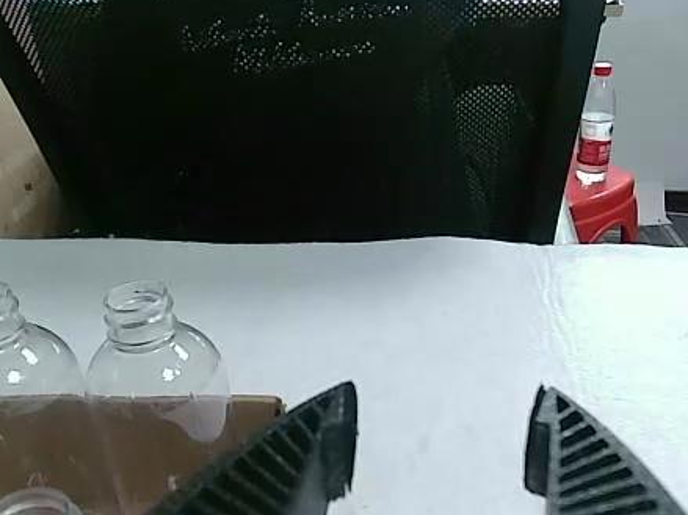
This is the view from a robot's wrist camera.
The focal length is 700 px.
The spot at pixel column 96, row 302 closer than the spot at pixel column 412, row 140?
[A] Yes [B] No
A
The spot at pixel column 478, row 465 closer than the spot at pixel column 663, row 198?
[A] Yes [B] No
A
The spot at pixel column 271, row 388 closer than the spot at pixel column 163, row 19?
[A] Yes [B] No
A
